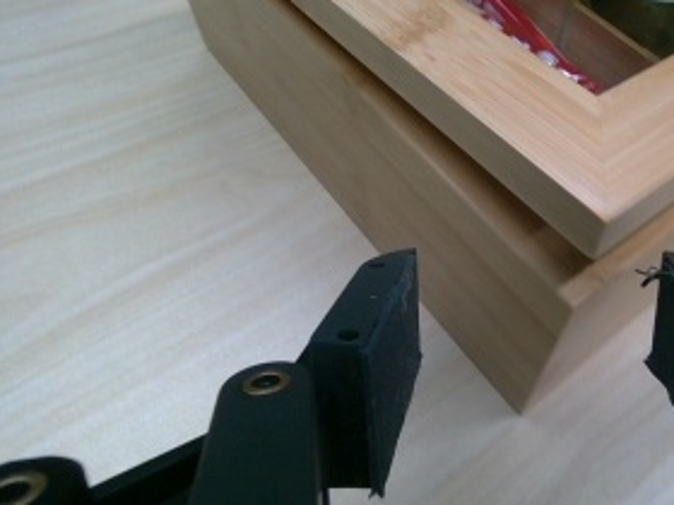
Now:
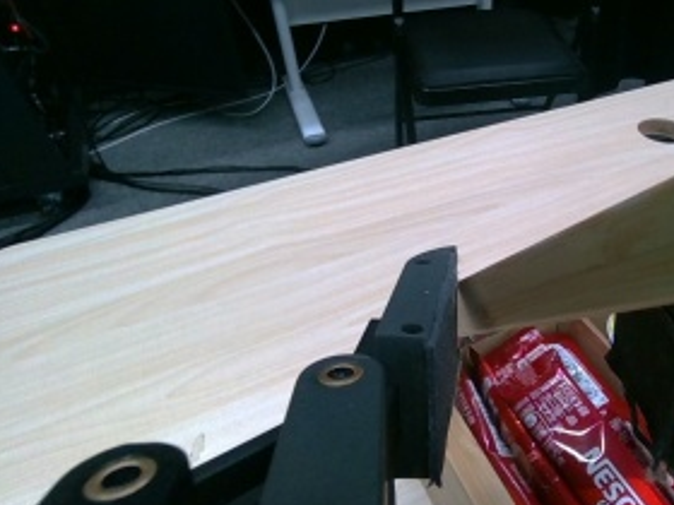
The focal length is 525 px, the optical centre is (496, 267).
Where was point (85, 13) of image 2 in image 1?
out of view
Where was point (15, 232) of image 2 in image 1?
out of view
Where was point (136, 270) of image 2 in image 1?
out of view
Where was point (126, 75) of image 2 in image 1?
out of view
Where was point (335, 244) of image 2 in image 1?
out of view
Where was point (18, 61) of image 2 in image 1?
out of view
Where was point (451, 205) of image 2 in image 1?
out of view
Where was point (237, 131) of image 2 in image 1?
out of view
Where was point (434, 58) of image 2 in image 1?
out of view
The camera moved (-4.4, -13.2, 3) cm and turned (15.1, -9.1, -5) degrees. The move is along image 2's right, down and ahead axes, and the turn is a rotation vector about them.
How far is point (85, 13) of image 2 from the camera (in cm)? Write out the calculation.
Match in image 1: out of view, so can't triangulate
Estimated depth: about 147.1 cm
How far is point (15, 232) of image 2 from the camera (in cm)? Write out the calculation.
Match in image 1: out of view, so can't triangulate
Estimated depth: about 128.6 cm
